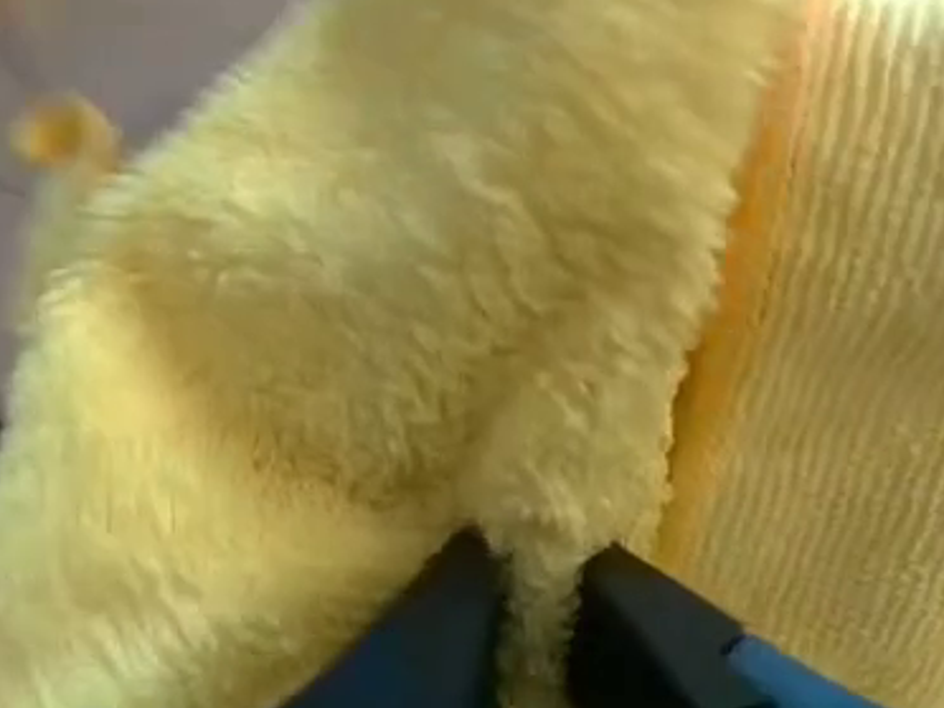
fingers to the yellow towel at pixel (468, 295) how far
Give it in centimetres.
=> 3.7 cm
